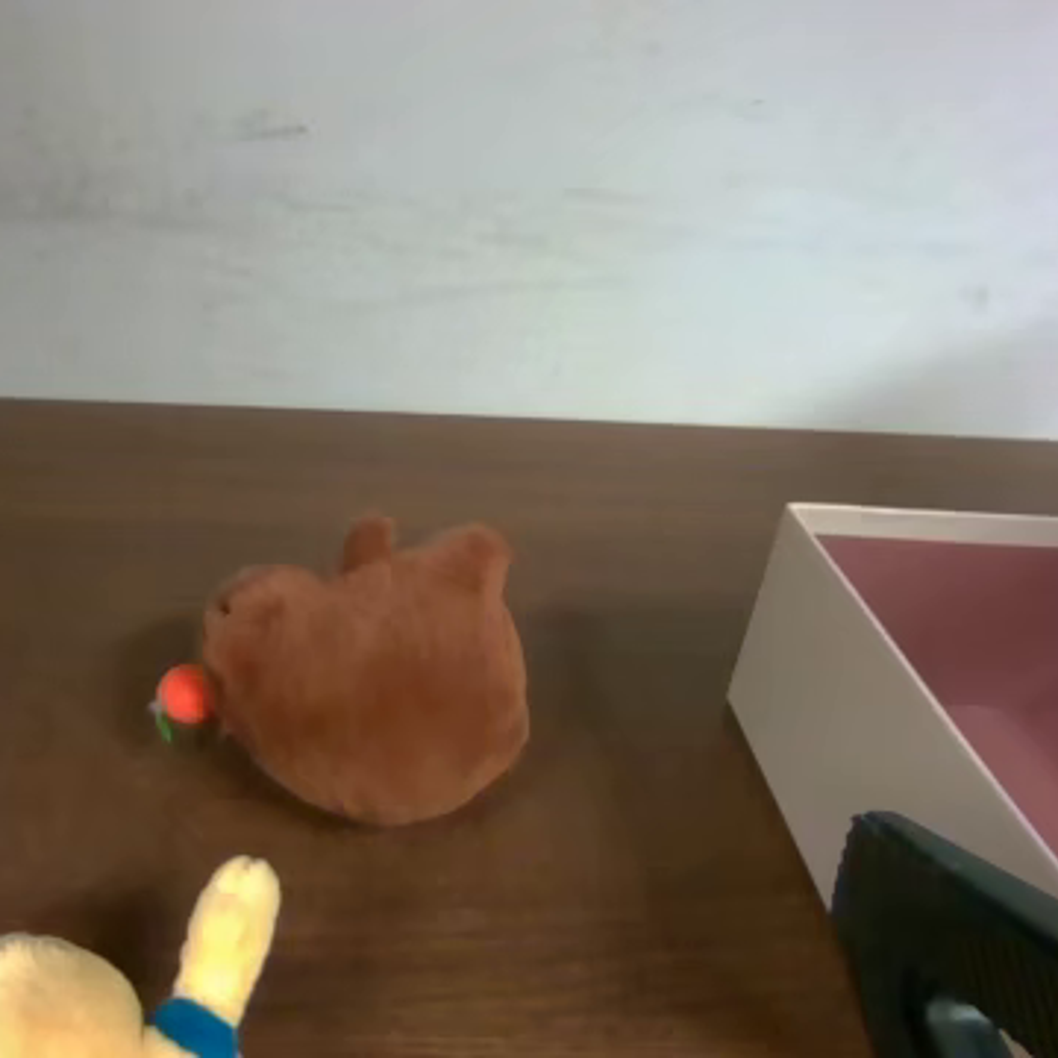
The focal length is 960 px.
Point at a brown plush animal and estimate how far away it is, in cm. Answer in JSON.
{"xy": [362, 659], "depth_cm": 29.8}
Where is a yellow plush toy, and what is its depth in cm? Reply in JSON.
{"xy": [33, 997], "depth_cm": 19.8}
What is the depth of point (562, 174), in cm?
56.1
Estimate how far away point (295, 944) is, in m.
0.282
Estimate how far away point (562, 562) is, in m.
0.478
